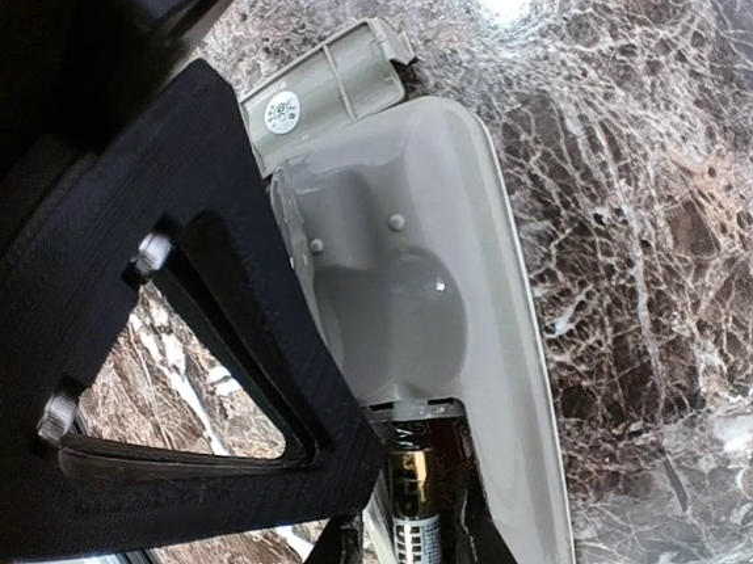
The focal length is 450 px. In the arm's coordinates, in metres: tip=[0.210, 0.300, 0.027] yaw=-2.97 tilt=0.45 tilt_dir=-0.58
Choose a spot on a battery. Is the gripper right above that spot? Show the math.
Battery: pixel (412, 467)
Going straight down, the gripper lands at: (409, 509)
Gap right in the picture ≈ 0.003 m
Gap up in the picture ≈ 0.016 m
Picture right, in the arm's axes = (cos(yaw), sin(yaw)) = (cos(-2.97), sin(-2.97)) = (-0.985, -0.171)
Picture up, in the arm's axes = (-sin(yaw), cos(yaw)) = (0.171, -0.985)
Move = gap right × picture right + gap up × picture up = 0.003 × (-0.985, -0.171) + 0.016 × (0.171, -0.985) = (0.000, -0.016) m
Target = tip + move = (0.210, 0.300) + (0.000, -0.016) = (0.210, 0.284) m
Distance to move = √(0.000² + (-0.016)²) = 0.016 m
Lined up (within 0.02 m)? 0.016 < 0.02, so yes
